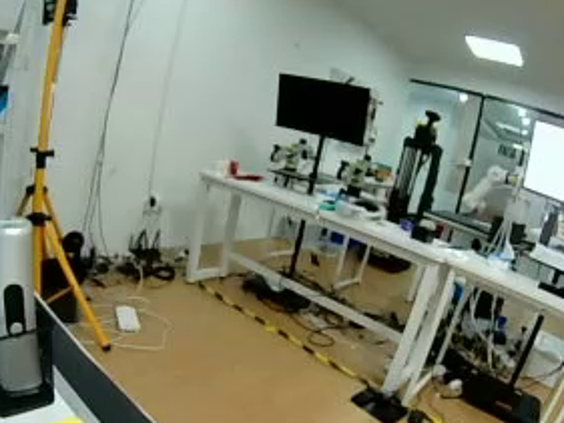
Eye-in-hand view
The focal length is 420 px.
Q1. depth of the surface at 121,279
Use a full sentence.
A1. The photo places the surface at 121,279 at a depth of 2.5 m.

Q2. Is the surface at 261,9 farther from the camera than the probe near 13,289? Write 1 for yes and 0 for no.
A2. 1

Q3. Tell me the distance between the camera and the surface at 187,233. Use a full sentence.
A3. Along the camera's viewing axis, the surface at 187,233 is 3.3 m out.

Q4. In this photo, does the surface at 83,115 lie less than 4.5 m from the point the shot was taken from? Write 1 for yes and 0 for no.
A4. 1

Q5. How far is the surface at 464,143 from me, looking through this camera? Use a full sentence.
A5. The camera is separated from the surface at 464,143 by 5.4 m.

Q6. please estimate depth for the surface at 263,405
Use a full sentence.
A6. The surface at 263,405 sits 1.6 m from the camera.

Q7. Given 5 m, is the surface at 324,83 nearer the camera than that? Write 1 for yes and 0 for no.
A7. 1

